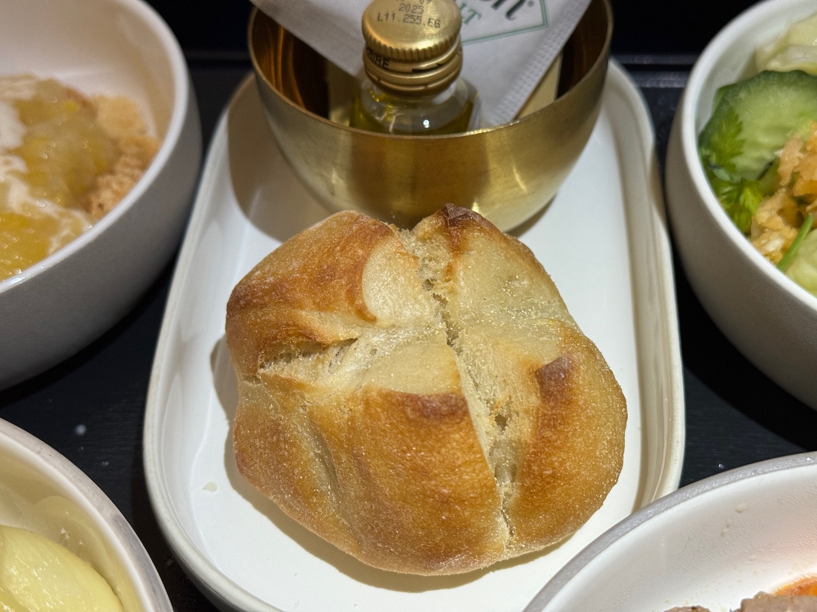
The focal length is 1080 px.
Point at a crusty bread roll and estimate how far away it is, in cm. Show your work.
Pixel: (419, 391)
Endpoints: (233, 290), (602, 496)
Size in the image = sqrt((602 - 233)^2 + (496 - 290)^2) = 423 px
Physical size: about 7.9 cm
Depth = focal length * physical size / size in the image = 1080 * 7.9 / 423 = 20.2 cm
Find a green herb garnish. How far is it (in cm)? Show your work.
Pixel: (796, 243)
Endpoints: (780, 269), (812, 215)
Size in the image = sqrt((812 - 780)^2 + (269 - 215)^2) = 63 px
Physical size: about 1.3 cm
Depth = focal length * physical size / size in the image = 1080 * 1.3 / 63 = 22.3 cm
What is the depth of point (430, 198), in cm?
23.3
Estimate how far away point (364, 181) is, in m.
0.232
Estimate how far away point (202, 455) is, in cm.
22.5
